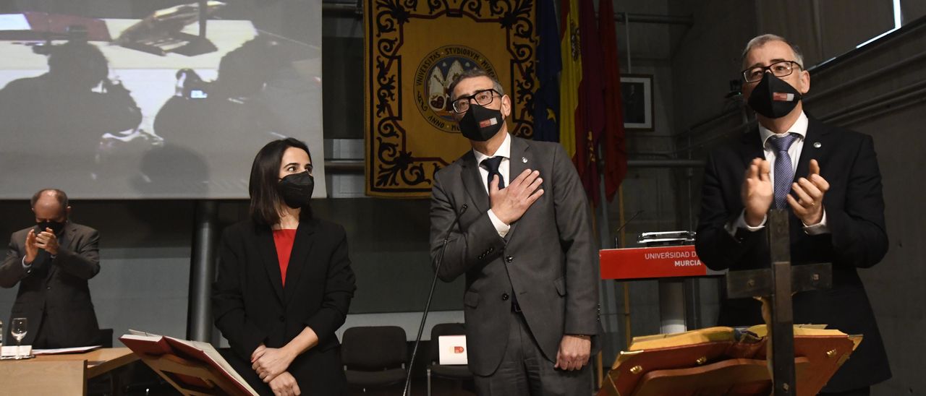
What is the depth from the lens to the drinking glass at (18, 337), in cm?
298.4
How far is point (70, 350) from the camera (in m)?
3.131
